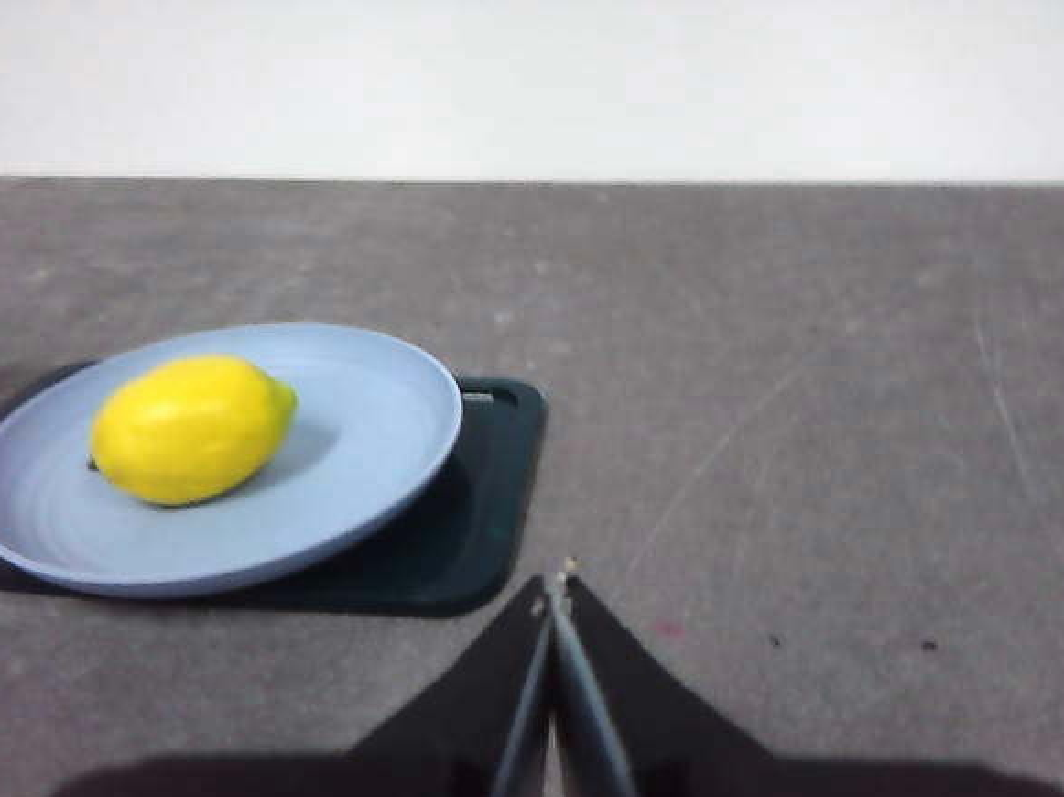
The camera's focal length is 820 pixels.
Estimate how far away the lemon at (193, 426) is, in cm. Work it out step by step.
Actual span ~ 5.6 cm
Endpoints: (162, 365), (225, 489)
Apparent span = sqrt((225 - 162)**2 + (489 - 365)**2) = 139 px
Distance = focal length * actual span / apparent span = 820 * 5.6 / 139 = 33.0 cm
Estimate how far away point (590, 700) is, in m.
0.093
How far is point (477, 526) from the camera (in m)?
0.337
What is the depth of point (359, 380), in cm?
41.9
